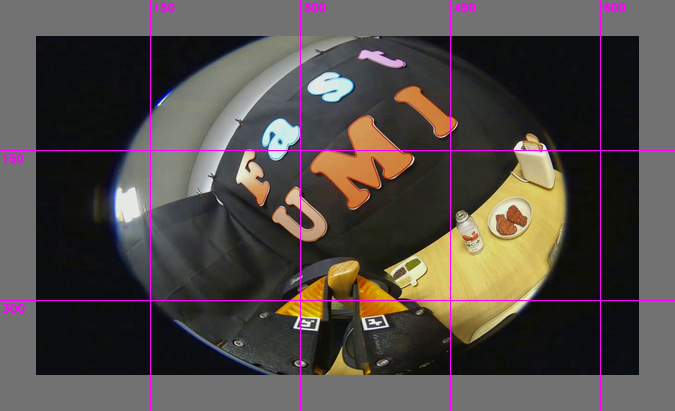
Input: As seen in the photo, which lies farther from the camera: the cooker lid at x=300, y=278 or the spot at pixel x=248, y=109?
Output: The spot at pixel x=248, y=109.
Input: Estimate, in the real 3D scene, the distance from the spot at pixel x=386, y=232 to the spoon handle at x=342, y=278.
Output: About 612 millimetres.
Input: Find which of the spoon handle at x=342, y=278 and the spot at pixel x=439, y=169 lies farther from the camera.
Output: The spot at pixel x=439, y=169.
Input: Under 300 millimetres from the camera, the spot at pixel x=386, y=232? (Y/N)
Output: N.
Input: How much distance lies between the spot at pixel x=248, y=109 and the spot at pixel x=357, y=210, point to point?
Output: About 982 millimetres.
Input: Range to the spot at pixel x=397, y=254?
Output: About 706 millimetres.
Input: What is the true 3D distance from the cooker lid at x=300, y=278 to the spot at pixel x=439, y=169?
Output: About 645 millimetres.
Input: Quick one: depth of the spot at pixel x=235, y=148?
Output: About 742 millimetres.
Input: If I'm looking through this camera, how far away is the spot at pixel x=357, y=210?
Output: About 677 millimetres.
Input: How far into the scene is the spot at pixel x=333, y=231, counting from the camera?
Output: About 761 millimetres.
